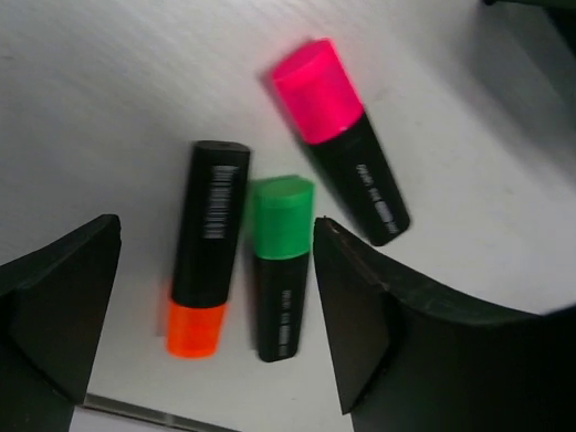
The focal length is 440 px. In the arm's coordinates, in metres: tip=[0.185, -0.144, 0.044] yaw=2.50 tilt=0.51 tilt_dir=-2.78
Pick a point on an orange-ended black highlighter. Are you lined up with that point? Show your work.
Orange-ended black highlighter: pixel (207, 244)
Spot straight below the gripper: (199, 190)
Offset right in the picture ≈ 0.001 m
Offset up in the picture ≈ -0.025 m
Picture right, in the arm's axes = (cos(yaw), sin(yaw)) = (cos(2.50), sin(2.50)) = (-0.801, 0.598)
Picture up, in the arm's axes = (-sin(yaw), cos(yaw)) = (-0.598, -0.801)
Move = offset right * picture right + offset up * picture up = 0.001 * (-0.801, 0.598) + (-0.025) * (-0.598, -0.801) = (0.014, 0.021) m
Target = tip + move = (0.185, -0.144) + (0.014, 0.021) = (0.199, -0.123) m
Length of the move = sqrt(0.014^2 + 0.021^2) = 0.025 m
Lined up (within 0.02 m)? 0.025 >= 0.02, so no
